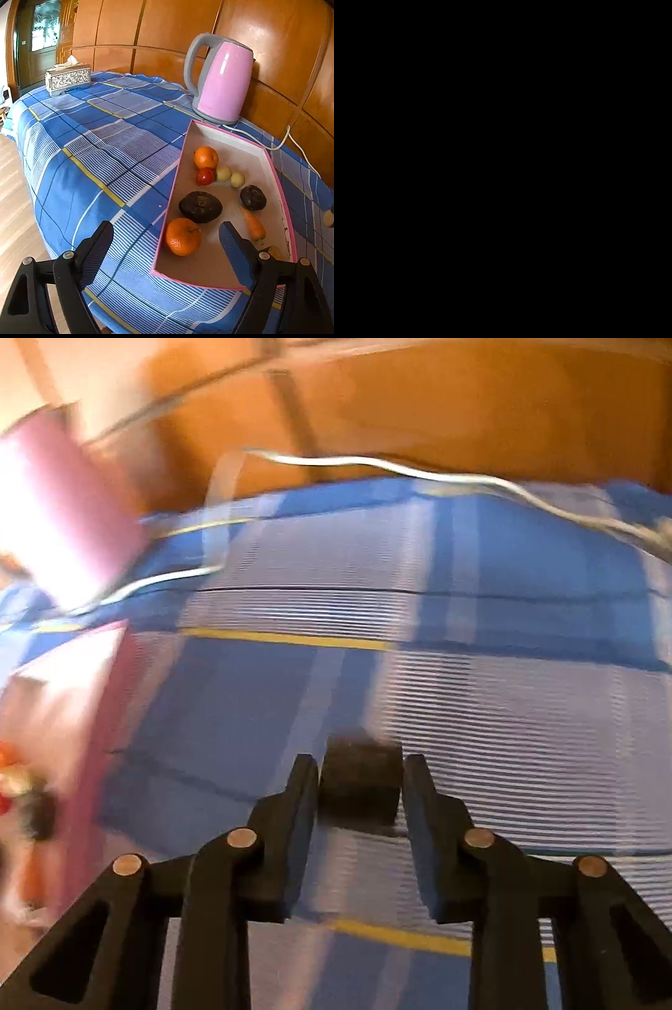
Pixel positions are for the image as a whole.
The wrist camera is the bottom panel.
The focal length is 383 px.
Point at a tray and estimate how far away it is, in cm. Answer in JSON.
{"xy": [86, 726], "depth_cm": 20.3}
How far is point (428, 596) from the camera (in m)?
0.246
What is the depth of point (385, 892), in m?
0.145
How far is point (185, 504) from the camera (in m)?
0.462
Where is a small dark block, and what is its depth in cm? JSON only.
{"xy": [360, 781], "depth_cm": 11.1}
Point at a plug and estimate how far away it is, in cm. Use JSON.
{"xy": [671, 539], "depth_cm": 20.4}
